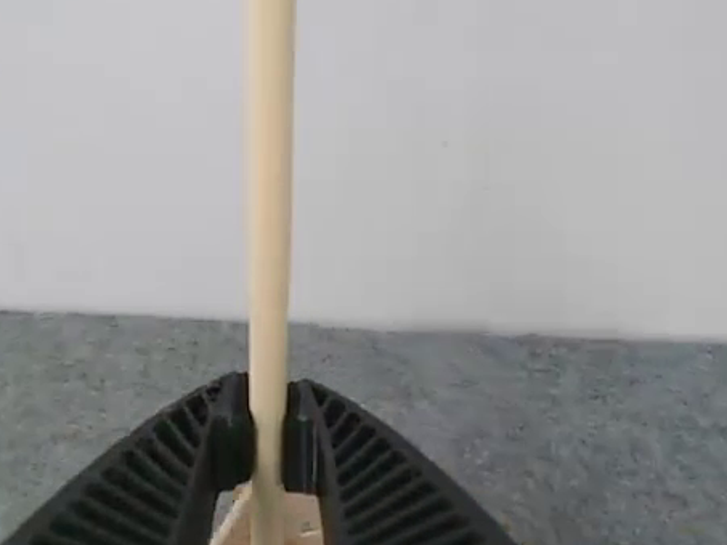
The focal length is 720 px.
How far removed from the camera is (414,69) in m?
0.340

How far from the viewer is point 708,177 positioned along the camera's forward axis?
0.383 m

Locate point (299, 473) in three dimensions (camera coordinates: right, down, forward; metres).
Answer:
(-0.011, 0.033, 0.119)

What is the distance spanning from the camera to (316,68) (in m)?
0.338

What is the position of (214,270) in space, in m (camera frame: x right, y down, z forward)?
(-0.089, -0.001, 0.428)

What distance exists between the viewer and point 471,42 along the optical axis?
332 mm

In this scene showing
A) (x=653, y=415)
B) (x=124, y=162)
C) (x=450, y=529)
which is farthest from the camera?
(x=653, y=415)

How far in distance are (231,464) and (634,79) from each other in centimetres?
30.1

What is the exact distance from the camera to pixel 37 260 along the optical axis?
0.427 metres

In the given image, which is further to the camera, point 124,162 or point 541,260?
point 541,260

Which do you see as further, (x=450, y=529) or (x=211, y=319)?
(x=211, y=319)

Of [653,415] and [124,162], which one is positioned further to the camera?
[653,415]

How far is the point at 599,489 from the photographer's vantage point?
379 millimetres

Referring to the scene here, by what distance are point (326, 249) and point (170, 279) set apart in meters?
0.099

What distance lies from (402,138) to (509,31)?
0.236 feet

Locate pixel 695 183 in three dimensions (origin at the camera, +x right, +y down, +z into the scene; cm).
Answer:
(17.2, -4.6, 38.6)

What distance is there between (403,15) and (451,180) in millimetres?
94

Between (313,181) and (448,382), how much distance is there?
13.9 centimetres

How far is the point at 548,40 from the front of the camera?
332 millimetres

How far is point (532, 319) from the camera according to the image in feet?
1.486

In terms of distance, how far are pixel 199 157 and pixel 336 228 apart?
84 millimetres

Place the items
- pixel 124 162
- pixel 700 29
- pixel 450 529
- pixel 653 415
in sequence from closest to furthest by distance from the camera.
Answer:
pixel 450 529 < pixel 700 29 < pixel 124 162 < pixel 653 415

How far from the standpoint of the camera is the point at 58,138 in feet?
1.197
